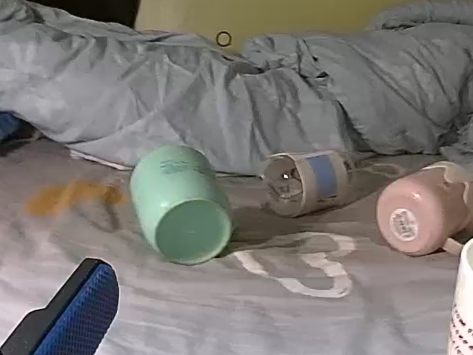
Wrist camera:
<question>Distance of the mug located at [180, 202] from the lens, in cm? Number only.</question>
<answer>35.1</answer>
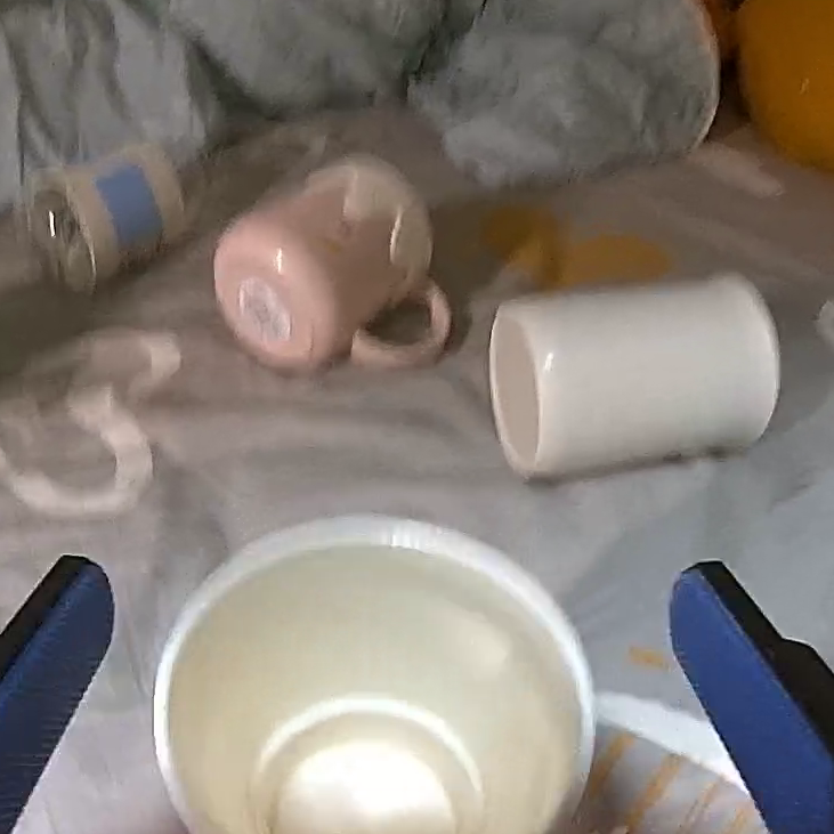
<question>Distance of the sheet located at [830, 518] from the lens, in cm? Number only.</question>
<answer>26.3</answer>
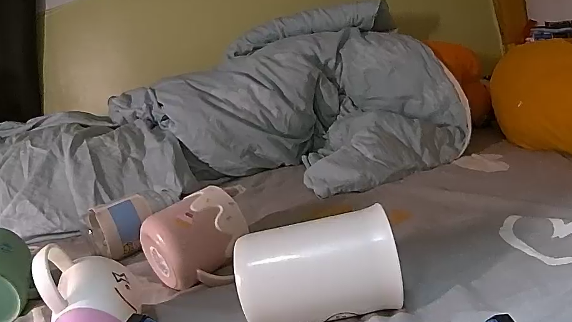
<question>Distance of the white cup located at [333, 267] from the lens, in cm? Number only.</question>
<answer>25.1</answer>
